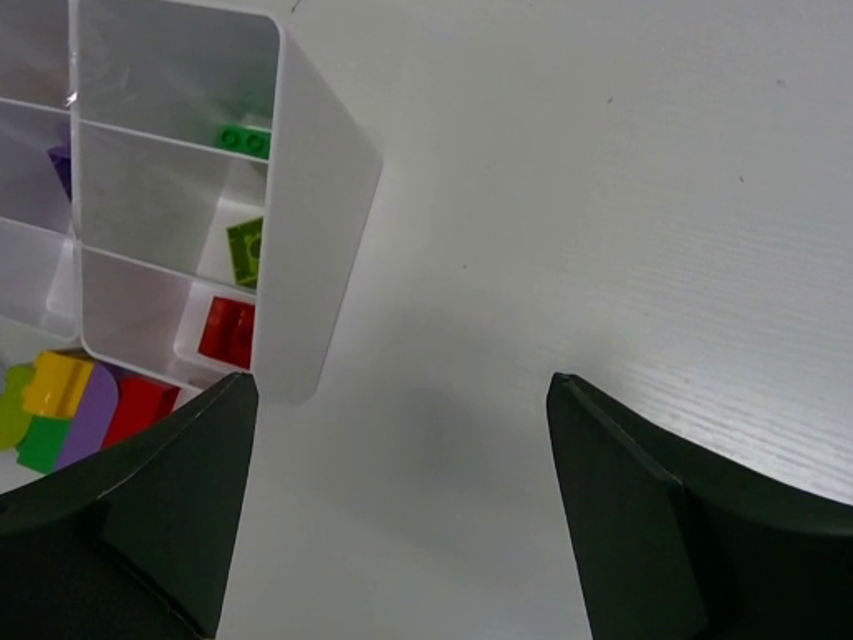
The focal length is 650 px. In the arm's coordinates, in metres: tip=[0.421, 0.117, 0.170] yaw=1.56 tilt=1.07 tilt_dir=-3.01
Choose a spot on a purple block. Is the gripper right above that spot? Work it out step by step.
Purple block: pixel (100, 397)
Where the gripper would land: (499, 406)
Gap right in the picture ≈ -0.200 m
Gap up in the picture ≈ 0.006 m
Picture right, in the arm's axes = (cos(yaw), sin(yaw)) = (cos(1.56), sin(1.56)) = (0.011, 1.000)
Picture up, in the arm's axes = (-sin(yaw), cos(yaw)) = (-1.000, 0.011)
Move = gap right * picture right + gap up * picture up = -0.200 * (0.011, 1.000) + 0.006 * (-1.000, 0.011) = (-0.008, -0.200) m
Target = tip + move = (0.421, 0.117) + (-0.008, -0.200) = (0.413, -0.083) m
Length of the move = sqrt((-0.008)^2 + (-0.200)^2) = 0.200 m
Lined up (within 0.02 m)? 0.200 >= 0.02, so no
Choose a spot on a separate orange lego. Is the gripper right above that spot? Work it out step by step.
Separate orange lego: pixel (53, 393)
Where the gripper would land: (499, 406)
Gap right in the picture ≈ -0.219 m
Gap up in the picture ≈ 0.008 m
Picture right, in the arm's axes = (cos(yaw), sin(yaw)) = (cos(1.56), sin(1.56)) = (0.011, 1.000)
Picture up, in the arm's axes = (-sin(yaw), cos(yaw)) = (-1.000, 0.011)
Move = gap right * picture right + gap up * picture up = -0.219 * (0.011, 1.000) + 0.008 * (-1.000, 0.011) = (-0.010, -0.219) m
Target = tip + move = (0.421, 0.117) + (-0.010, -0.219) = (0.411, -0.102) m
Length of the move = sqrt((-0.010)^2 + (-0.219)^2) = 0.219 m
Lined up (within 0.02 m)? 0.219 >= 0.02, so no
